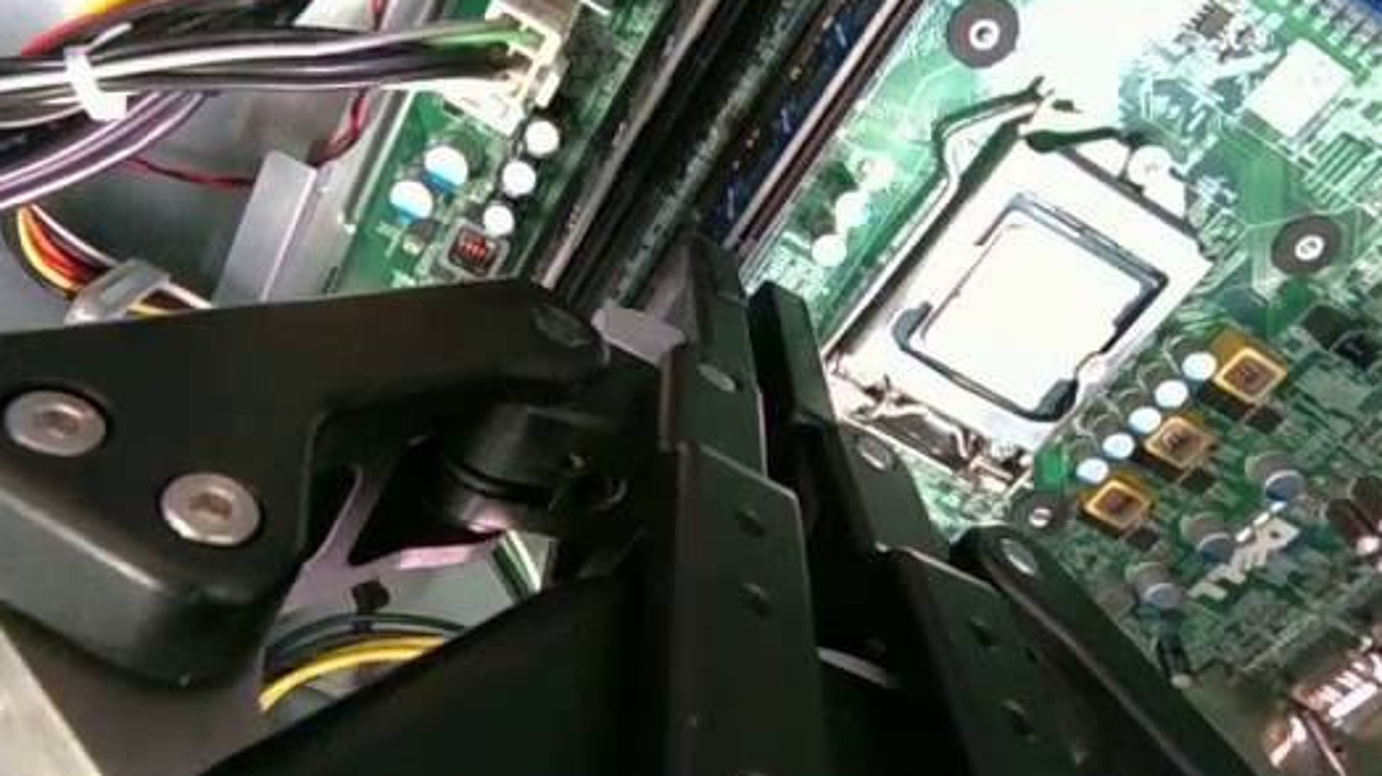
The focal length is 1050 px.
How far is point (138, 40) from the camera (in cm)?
13.3
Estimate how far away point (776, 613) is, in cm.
8.7
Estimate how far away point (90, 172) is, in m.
0.149
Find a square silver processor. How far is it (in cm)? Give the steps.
Location: (1032, 286)
Endpoints: (929, 413), (1120, 180)
Span in pixels = sqrt((1120 - 929)^2 + (413 - 180)^2) = 301 px
Actual span: about 5.6 cm
Depth = focal length * actual span / span in pixels = 1050 * 5.6 / 301 = 19.5 cm
